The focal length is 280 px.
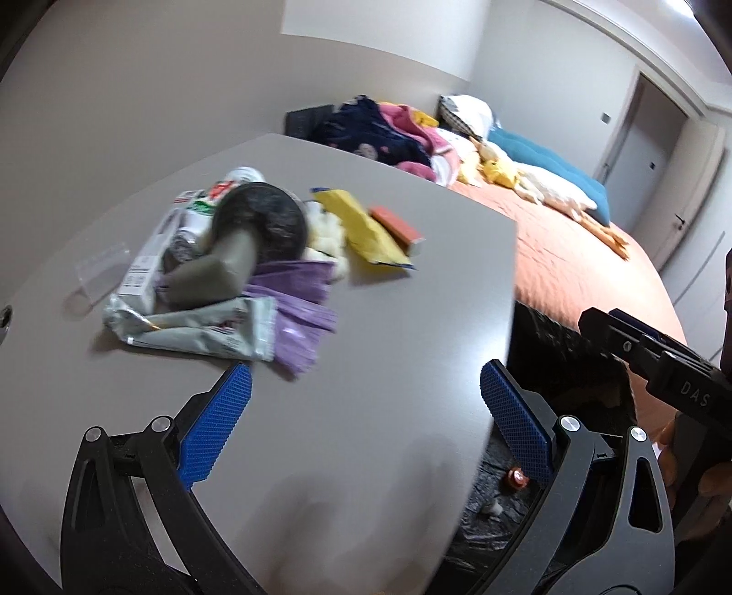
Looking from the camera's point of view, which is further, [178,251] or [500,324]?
[500,324]

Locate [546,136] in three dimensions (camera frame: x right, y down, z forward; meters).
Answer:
(1.767, -1.520, 2.050)

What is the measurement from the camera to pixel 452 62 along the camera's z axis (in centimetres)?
132.1

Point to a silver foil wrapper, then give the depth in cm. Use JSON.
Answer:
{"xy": [206, 332], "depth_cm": 16.4}

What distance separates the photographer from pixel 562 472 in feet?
0.15

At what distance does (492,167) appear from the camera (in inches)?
50.24

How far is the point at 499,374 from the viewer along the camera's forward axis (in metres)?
0.09

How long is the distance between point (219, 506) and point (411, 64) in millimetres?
1305

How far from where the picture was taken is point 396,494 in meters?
0.13

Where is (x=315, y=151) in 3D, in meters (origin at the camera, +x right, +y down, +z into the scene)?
(-0.088, -0.241, 0.440)

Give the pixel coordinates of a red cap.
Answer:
[516,478]

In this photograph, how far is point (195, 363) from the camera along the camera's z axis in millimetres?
163

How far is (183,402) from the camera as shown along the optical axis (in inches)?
5.62

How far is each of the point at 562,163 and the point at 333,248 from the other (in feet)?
6.91

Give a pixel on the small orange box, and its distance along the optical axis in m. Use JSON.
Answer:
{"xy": [398, 229], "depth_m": 0.277}

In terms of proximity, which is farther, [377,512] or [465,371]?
[465,371]

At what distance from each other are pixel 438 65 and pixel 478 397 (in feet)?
5.36

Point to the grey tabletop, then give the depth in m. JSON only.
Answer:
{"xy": [366, 435], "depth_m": 0.157}

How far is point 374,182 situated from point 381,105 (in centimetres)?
36.4

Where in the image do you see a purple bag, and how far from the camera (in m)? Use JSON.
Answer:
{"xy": [298, 311], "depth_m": 0.202}

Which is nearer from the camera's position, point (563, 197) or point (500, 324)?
point (500, 324)

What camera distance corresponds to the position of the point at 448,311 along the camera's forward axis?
0.782 ft

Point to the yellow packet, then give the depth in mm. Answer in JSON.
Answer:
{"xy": [371, 229], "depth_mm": 258}
